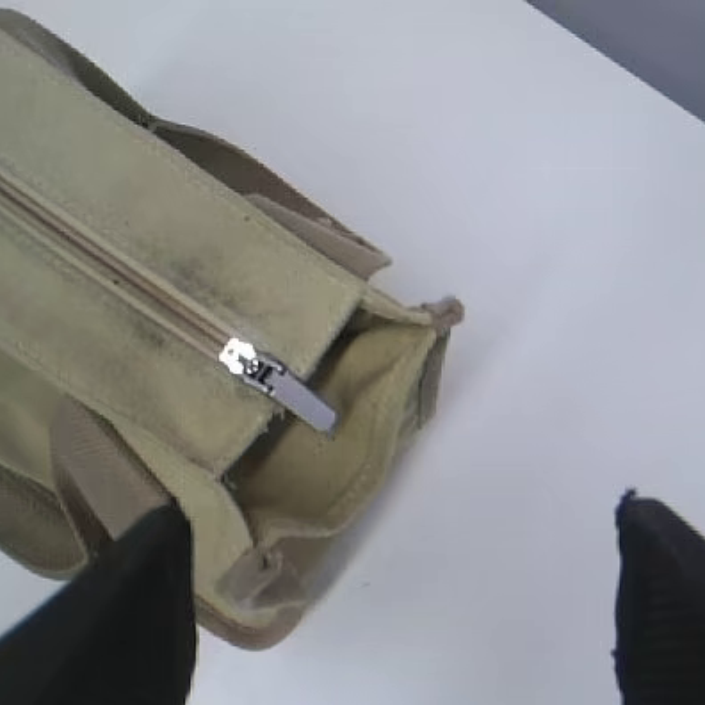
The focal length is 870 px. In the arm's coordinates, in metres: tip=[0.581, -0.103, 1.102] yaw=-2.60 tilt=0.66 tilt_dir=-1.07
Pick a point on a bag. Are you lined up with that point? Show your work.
Bag: at (41, 267)
Going straight down, the gripper lands at: (378, 593)
Offset right in the image ≈ -0.108 m
Offset up in the image ≈ 0.101 m
Image right, in the arm's axes = (cos(yaw), sin(yaw)) = (cos(-2.60), sin(-2.60)) = (-0.857, -0.516)
Image up, in the arm's axes = (-sin(yaw), cos(yaw)) = (0.516, -0.857)
Move = offset right × image right + offset up × image up = -0.108 × (-0.857, -0.516) + 0.101 × (0.516, -0.857) = (0.145, -0.031) m
Goal = tip + move = (0.581, -0.103) + (0.145, -0.031) = (0.726, -0.134) m
Distance to move = √(0.145² + (-0.031)²) = 0.148 m
Lined up (within 0.02 m)? 0.148 ≥ 0.02, so no
